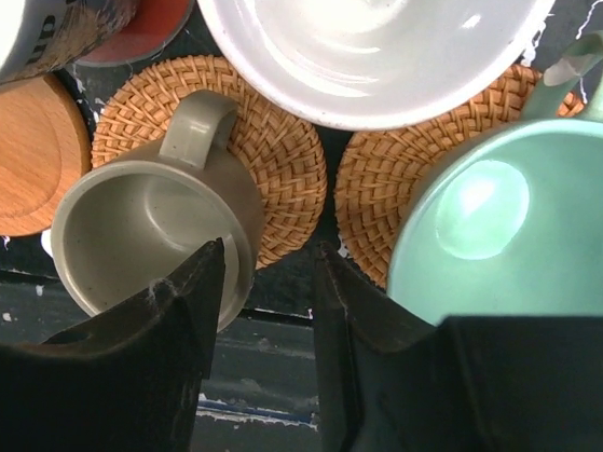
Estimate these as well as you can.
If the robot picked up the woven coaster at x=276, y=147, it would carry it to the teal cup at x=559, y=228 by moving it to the right in the frame.
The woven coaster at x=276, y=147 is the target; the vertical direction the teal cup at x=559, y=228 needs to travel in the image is up.
